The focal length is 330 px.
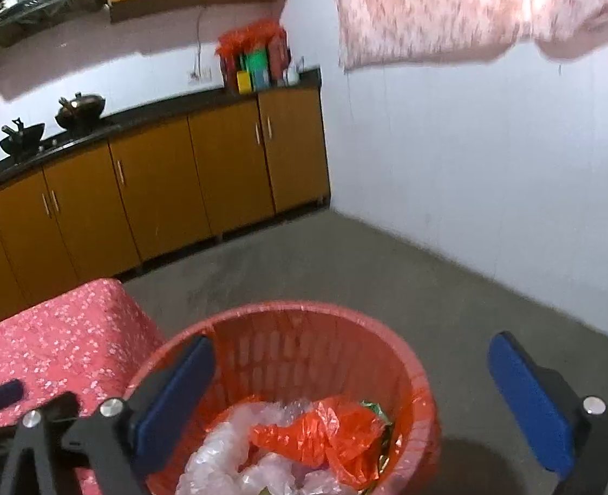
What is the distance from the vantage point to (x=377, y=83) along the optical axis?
131.4 cm

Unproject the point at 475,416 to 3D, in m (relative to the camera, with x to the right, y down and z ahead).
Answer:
(0.403, 0.418, 0.660)

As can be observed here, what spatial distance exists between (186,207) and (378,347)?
1528 mm

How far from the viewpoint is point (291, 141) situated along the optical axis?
177.7 cm

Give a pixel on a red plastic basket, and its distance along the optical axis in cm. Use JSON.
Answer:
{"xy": [399, 368], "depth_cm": 27.1}

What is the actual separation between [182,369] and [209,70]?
2.262 metres

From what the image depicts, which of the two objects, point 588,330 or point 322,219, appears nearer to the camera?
point 588,330

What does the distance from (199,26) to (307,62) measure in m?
0.810

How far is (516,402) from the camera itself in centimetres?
8.0

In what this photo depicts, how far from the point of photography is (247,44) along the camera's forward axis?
69.00 inches

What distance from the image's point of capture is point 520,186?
88.3cm

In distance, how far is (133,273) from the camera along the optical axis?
5.417 ft

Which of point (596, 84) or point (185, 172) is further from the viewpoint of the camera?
point (185, 172)

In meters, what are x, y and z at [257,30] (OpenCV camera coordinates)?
(-0.342, -1.364, 1.780)

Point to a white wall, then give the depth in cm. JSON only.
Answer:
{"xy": [518, 162], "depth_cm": 86.0}

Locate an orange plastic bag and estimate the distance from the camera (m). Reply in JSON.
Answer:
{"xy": [334, 434], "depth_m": 0.248}

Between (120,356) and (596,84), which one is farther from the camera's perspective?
(596,84)

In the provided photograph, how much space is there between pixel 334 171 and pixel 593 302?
1485mm

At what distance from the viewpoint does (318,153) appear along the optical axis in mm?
1879

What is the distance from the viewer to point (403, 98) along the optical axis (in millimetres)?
1212
